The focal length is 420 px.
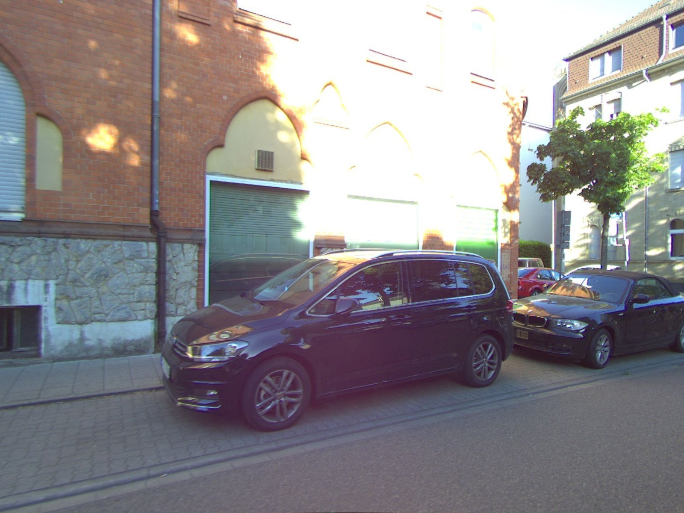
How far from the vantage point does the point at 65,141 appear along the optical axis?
5.98 metres

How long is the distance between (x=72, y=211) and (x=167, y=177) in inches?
56.0

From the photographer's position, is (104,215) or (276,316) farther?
(104,215)

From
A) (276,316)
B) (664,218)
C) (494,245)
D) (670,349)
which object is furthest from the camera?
(664,218)

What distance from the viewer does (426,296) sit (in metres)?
4.74

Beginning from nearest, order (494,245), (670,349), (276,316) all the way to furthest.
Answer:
(276,316), (670,349), (494,245)

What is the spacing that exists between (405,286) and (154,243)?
4.14m

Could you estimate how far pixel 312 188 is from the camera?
8.20m

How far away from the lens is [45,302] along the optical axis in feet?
19.1

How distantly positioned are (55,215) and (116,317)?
1.59m

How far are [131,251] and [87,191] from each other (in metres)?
1.00

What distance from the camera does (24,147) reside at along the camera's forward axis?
5.81 m

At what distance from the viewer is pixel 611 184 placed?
1441 centimetres

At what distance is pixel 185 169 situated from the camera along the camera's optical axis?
7.02 m

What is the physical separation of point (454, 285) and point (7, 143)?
6.20 m

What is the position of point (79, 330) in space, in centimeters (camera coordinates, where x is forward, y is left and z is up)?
(603, 372, -101)

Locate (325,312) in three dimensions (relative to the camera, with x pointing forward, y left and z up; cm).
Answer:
(412, 15, -53)

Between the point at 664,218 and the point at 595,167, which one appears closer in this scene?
the point at 595,167

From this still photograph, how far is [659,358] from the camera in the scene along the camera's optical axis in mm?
6806

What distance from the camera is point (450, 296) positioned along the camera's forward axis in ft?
16.7

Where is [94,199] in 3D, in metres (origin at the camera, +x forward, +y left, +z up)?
(6.15, 3.56, 0.80)

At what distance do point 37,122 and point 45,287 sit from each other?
2172 mm

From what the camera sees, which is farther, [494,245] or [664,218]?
[664,218]
